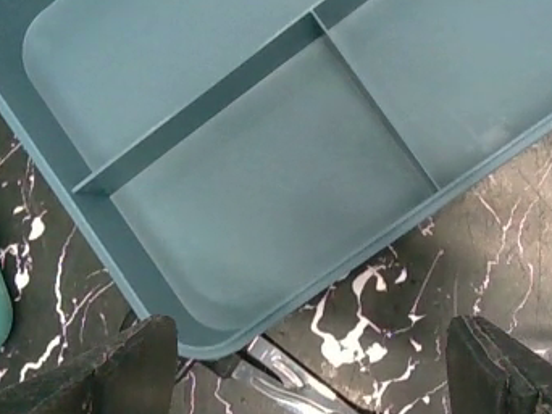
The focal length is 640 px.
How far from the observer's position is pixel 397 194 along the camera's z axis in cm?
22.8

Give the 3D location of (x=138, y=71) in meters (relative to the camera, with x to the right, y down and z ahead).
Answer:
(-0.052, -0.051, 0.252)

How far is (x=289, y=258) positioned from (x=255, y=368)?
45 millimetres

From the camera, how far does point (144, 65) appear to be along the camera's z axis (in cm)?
25.1

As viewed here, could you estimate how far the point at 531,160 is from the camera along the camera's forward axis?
222 millimetres

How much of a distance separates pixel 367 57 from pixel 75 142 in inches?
4.59

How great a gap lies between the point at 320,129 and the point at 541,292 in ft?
0.329

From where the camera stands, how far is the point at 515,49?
221 mm

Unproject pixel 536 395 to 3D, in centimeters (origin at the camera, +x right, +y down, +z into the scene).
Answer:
(3.7, 2.7, 8.6)

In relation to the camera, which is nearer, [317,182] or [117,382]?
[117,382]

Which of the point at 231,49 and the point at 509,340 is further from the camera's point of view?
the point at 231,49

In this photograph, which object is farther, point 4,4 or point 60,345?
point 60,345

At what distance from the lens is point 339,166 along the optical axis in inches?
9.18

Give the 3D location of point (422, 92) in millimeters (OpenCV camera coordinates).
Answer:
(53, -41, 228)

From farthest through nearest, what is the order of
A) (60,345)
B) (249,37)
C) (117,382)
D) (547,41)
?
(60,345) → (249,37) → (547,41) → (117,382)

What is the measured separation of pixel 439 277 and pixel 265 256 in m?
0.065

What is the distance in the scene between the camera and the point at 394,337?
23.3 centimetres

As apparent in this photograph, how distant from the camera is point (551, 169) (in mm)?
221

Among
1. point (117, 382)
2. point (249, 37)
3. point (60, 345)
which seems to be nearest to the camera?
point (117, 382)

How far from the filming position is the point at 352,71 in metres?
0.219

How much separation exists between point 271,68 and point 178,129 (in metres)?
0.040

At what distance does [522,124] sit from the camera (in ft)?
0.719

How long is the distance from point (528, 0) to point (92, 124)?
16.8cm
